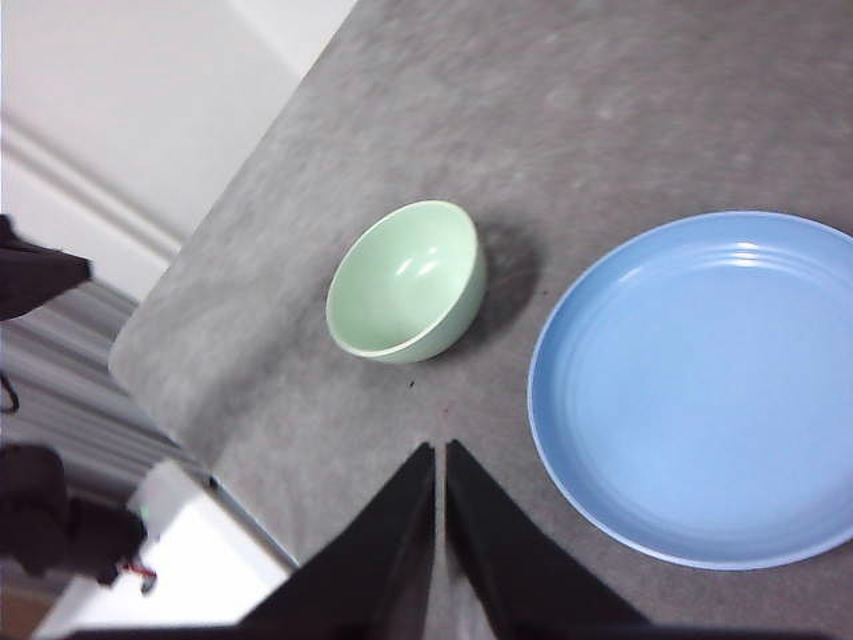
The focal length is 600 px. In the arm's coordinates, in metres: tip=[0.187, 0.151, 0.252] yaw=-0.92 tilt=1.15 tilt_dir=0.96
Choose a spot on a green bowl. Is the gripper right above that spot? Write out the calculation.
Green bowl: at (403, 280)
Spot straight below the gripper: below the image
Gap right in the image ~ -0.170 m
Gap up in the image ~ 0.289 m
Image right, in the arm's axes = (cos(yaw), sin(yaw)) = (cos(-0.92), sin(-0.92)) = (0.606, -0.796)
Image up, in the arm's axes = (-sin(yaw), cos(yaw)) = (0.796, 0.606)
Move = gap right * image right + gap up * image up = -0.170 * (0.606, -0.796) + 0.289 * (0.796, 0.606) = (0.127, 0.310) m
Target = tip + move = (0.187, 0.151) + (0.127, 0.310) = (0.314, 0.461) m
Distance to move = sqrt(0.127**2 + 0.310**2) = 0.335 m
Lined up (within 0.02 m)? 0.335 >= 0.02, so no
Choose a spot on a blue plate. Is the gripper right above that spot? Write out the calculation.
Blue plate: at (707, 387)
Spot straight below the gripper: below the image
Gap right in the image ~ 0.029 m
Gap up in the image ~ 0.127 m
Image right, in the arm's axes = (cos(yaw), sin(yaw)) = (cos(-0.92), sin(-0.92)) = (0.606, -0.796)
Image up, in the arm's axes = (-sin(yaw), cos(yaw)) = (0.796, 0.606)
Move = gap right * image right + gap up * image up = 0.029 * (0.606, -0.796) + 0.127 * (0.796, 0.606) = (0.119, 0.054) m
Target = tip + move = (0.187, 0.151) + (0.119, 0.054) = (0.306, 0.205) m
Distance to move = sqrt(0.119**2 + 0.054**2) = 0.131 m
Lined up (within 0.02 m)? 0.131 >= 0.02, so no
